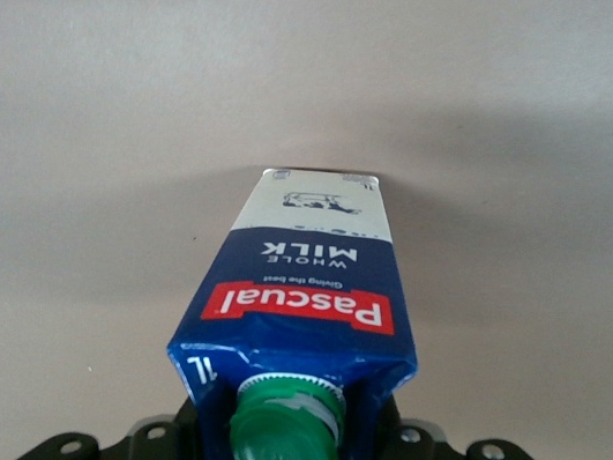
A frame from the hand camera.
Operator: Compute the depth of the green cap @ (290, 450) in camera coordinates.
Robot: Its depth is about 4.6 inches.
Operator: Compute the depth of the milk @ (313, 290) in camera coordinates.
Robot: Its depth is about 5.8 inches.
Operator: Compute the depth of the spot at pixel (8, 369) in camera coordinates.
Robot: Its depth is about 15.3 inches.
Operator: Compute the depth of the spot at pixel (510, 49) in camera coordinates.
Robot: Its depth is about 11.5 inches.
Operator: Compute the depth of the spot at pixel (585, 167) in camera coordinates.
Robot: Its depth is about 12.3 inches.
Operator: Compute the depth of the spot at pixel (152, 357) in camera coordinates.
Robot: Its depth is about 14.9 inches.
